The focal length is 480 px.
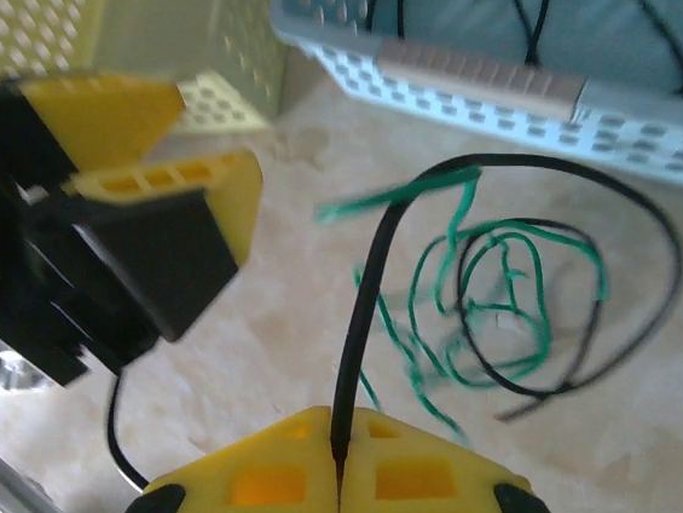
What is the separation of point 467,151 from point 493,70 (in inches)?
3.39

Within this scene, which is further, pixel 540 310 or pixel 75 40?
pixel 75 40

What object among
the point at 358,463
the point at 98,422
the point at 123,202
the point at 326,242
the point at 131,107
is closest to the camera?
the point at 358,463

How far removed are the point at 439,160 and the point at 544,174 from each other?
0.180 feet

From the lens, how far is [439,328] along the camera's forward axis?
246mm

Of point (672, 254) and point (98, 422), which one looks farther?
point (98, 422)

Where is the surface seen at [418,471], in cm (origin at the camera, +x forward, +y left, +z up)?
(7.2, -1.2, -3.2)

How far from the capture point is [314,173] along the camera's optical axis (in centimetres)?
29.0

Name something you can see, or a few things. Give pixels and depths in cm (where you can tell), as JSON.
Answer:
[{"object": "still-tangled green cable", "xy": [509, 276]}, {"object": "black cable", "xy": [368, 287]}, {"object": "blue basket", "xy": [488, 80], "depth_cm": 17.5}]

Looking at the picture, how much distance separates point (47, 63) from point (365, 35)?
0.28 meters

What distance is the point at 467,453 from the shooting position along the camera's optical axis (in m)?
0.07

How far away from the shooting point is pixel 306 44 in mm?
211

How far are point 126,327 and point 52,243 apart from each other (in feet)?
0.14

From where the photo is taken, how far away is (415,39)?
28.0 centimetres

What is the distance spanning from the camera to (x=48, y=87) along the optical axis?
0.609ft

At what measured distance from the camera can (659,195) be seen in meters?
0.22

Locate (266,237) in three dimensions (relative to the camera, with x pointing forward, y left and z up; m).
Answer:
(0.293, 0.046, 0.012)

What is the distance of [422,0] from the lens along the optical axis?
283mm
